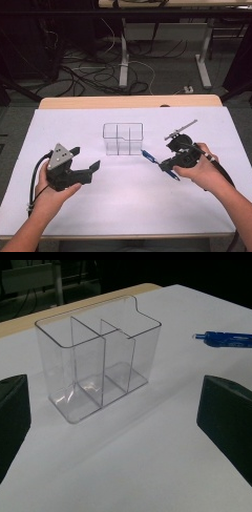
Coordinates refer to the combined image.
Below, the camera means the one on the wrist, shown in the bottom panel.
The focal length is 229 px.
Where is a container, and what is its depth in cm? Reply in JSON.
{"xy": [98, 370], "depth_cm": 22.8}
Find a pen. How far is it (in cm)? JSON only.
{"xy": [239, 340], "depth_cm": 21.0}
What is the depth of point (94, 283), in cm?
240.4
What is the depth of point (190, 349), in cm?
37.3
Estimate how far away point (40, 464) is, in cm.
22.0
